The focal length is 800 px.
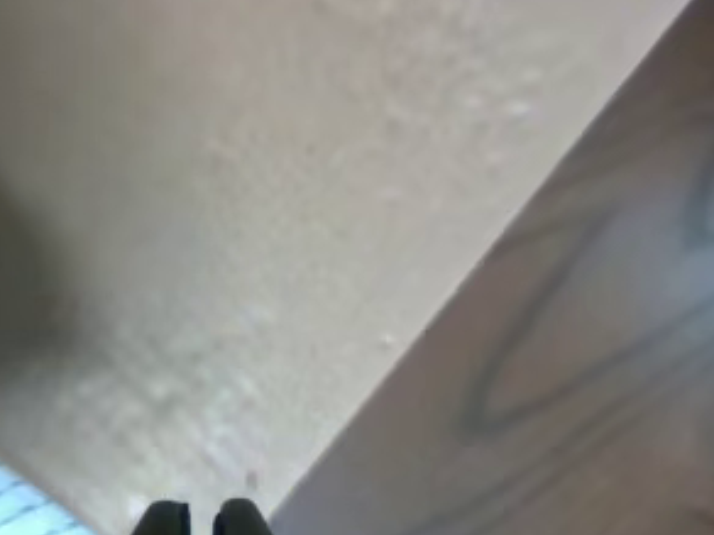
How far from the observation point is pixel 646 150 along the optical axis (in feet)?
1.164

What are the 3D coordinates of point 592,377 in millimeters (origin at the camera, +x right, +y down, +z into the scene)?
(93, 45, 349)

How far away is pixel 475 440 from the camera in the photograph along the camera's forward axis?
0.315 m

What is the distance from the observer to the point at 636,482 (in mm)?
372

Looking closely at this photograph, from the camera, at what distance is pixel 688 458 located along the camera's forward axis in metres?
0.390

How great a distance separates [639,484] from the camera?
0.373m

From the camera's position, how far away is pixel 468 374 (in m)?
0.310

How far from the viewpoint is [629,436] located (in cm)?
36.6

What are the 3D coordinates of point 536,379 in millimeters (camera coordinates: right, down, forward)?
(68, 44, 331)

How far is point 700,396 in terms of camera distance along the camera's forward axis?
391 mm

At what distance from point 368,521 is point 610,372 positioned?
12.8cm

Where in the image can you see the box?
(145, 116)
